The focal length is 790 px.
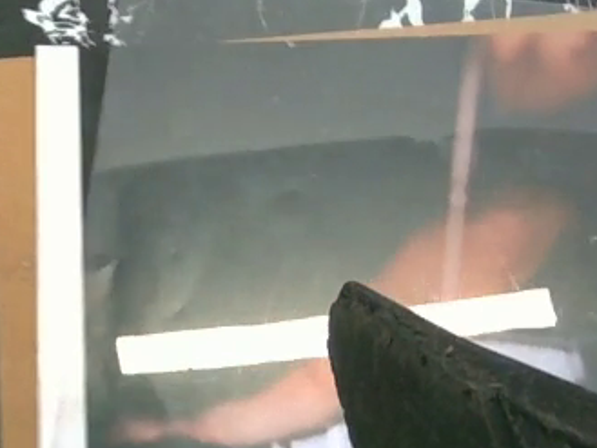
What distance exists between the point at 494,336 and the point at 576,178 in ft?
0.234

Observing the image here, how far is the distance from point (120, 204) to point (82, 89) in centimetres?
4.9

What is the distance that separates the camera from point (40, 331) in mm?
274

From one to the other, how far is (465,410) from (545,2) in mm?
286

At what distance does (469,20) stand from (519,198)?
0.250ft

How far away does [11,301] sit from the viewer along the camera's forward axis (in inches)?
10.79

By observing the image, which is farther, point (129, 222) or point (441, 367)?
point (129, 222)

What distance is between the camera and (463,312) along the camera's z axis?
1.021 feet

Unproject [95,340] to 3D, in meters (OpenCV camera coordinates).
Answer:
(-0.073, 0.042, 0.278)

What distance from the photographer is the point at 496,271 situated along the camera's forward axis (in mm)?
318

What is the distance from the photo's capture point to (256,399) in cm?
28.7

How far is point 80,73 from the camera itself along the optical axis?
0.985ft

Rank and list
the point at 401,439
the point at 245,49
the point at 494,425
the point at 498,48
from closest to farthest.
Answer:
the point at 494,425 < the point at 401,439 < the point at 245,49 < the point at 498,48

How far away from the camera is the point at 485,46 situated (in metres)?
0.340

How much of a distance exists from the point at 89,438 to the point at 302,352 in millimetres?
82

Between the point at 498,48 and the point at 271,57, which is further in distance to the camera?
the point at 498,48

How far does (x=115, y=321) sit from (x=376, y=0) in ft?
0.561

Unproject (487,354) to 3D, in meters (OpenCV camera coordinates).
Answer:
(0.025, 0.018, 0.116)

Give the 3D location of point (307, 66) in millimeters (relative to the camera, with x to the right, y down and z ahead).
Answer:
(3, -63, 322)

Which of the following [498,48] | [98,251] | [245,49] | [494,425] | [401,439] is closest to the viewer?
[494,425]

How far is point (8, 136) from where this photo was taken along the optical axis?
288 mm

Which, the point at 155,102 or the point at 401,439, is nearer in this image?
the point at 401,439

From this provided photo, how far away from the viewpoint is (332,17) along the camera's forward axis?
1.087 ft
